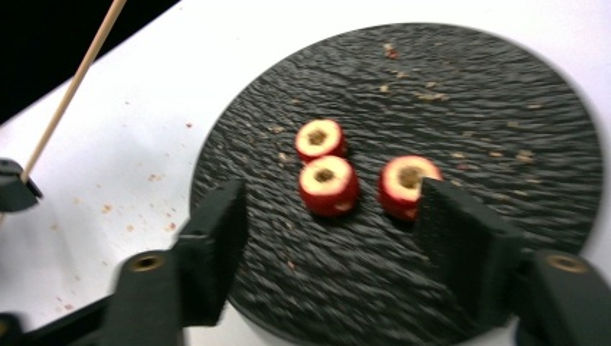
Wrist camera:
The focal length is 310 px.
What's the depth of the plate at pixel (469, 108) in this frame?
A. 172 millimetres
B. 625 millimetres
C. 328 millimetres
A.
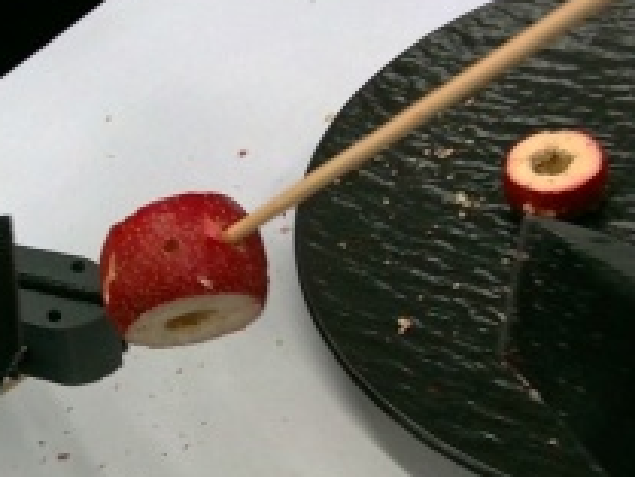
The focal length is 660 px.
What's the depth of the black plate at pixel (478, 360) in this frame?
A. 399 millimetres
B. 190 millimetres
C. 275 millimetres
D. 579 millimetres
B.
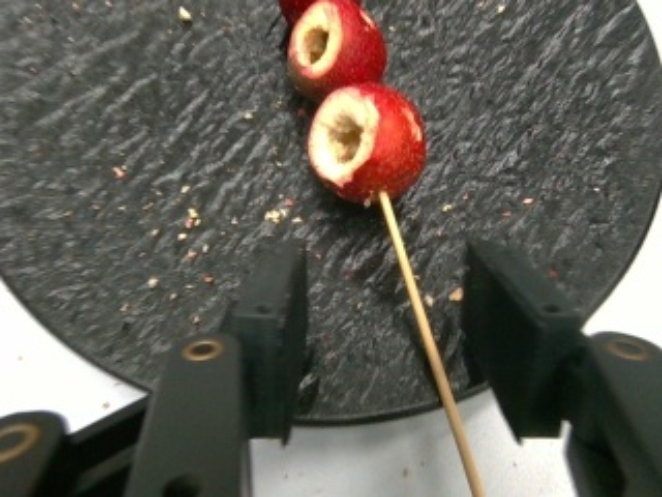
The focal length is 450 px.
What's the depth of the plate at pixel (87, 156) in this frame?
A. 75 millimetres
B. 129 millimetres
B.
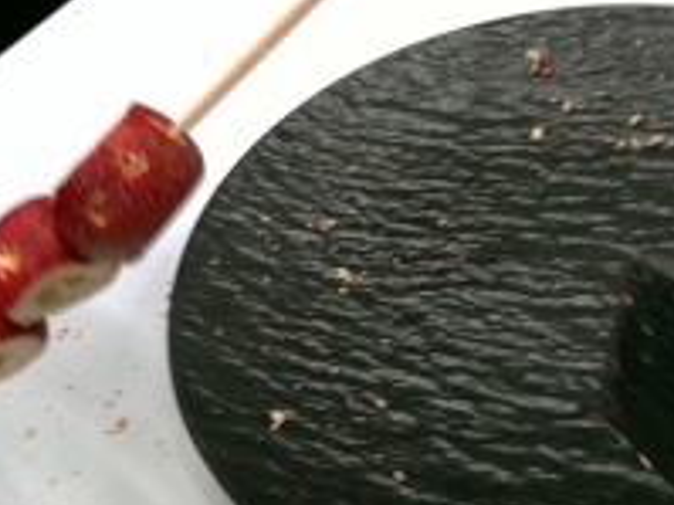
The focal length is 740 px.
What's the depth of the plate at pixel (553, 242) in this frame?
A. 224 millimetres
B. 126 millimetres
A.
